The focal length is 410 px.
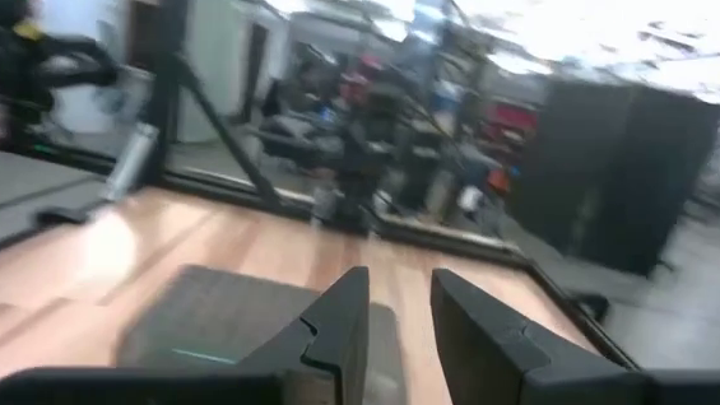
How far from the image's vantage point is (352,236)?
0.751 metres

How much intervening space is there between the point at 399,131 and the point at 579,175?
12.781 feet

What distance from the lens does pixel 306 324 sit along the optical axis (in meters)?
0.072

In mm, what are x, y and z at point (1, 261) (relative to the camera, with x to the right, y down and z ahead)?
(-368, 61, 422)

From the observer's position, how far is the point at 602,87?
12.377 feet

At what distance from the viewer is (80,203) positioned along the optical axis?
23.69 inches

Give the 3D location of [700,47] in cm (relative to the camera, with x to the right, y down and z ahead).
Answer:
(336.0, -152.8, 405.1)

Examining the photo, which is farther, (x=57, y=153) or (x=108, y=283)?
(x=57, y=153)

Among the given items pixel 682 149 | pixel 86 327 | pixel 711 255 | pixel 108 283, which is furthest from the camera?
pixel 711 255

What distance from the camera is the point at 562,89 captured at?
419.4 cm

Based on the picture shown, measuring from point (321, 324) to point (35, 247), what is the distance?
53.2 cm

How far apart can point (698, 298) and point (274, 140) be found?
14.617ft

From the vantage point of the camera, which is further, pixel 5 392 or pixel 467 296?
pixel 467 296

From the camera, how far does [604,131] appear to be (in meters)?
3.691

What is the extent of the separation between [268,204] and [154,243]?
0.256 m

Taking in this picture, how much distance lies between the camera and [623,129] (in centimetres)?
353.7

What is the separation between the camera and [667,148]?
11.625ft

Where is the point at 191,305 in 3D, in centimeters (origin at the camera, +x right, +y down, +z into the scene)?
(-13.2, 8.0, 32.2)

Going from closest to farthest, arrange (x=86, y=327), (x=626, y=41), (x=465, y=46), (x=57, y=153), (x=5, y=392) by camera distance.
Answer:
(x=5, y=392), (x=86, y=327), (x=57, y=153), (x=465, y=46), (x=626, y=41)

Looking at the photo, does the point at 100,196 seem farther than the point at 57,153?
No

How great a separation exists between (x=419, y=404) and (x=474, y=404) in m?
0.328

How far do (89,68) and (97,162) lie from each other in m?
0.259

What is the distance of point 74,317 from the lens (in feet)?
1.209
